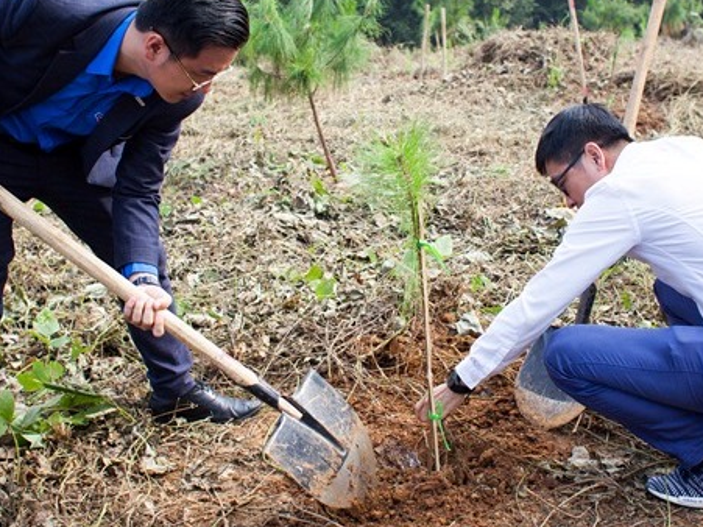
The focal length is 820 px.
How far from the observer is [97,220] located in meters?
2.64

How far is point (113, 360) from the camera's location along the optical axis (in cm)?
331

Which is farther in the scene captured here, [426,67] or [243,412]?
[426,67]

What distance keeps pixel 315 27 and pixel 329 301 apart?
8.38 ft

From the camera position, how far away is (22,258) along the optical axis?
4.26m

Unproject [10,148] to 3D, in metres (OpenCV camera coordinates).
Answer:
(-0.99, -0.33, 2.39)

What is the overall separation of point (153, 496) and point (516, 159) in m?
4.27

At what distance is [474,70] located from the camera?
10367mm

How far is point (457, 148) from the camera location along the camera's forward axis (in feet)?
21.2

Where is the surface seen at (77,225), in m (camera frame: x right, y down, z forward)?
(-0.89, -0.12, 2.67)

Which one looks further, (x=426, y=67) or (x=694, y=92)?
(x=426, y=67)

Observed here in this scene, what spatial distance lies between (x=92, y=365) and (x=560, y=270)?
196cm

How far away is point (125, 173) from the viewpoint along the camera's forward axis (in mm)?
2526

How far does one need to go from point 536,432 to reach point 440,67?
938cm

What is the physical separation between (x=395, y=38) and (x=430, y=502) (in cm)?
2535

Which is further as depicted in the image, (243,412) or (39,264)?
(39,264)

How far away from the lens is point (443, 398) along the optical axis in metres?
2.38

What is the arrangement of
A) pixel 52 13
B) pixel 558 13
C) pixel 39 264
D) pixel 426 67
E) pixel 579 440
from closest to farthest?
pixel 52 13, pixel 579 440, pixel 39 264, pixel 426 67, pixel 558 13

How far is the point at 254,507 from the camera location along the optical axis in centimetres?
252

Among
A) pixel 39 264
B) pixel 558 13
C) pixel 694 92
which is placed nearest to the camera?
pixel 39 264

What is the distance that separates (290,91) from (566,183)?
139 inches

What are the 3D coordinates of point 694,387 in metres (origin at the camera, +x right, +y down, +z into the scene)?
(0.96, 0.35, 2.26)

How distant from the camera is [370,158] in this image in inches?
102
